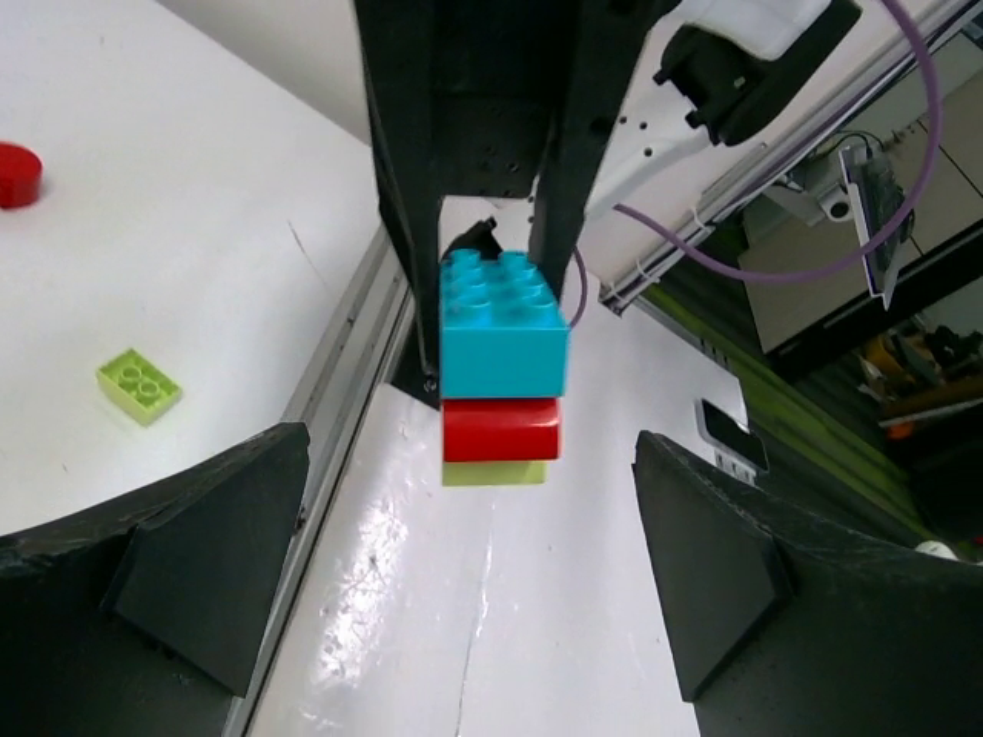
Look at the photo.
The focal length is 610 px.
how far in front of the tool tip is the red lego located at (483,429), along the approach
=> 0.6 cm
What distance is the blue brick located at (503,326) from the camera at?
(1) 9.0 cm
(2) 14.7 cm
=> 2
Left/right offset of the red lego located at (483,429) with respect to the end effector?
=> Right: 0.4 cm
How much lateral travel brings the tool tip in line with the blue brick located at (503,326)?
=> Right: 0.9 cm
